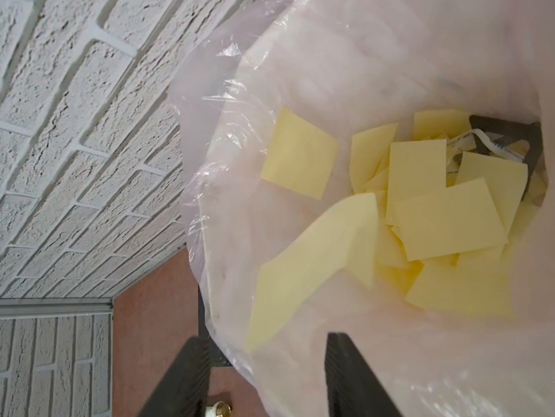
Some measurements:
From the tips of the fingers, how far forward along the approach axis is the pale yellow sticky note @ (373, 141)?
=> 230 mm
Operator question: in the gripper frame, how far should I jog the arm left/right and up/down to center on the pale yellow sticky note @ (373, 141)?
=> right 95 mm; down 27 mm
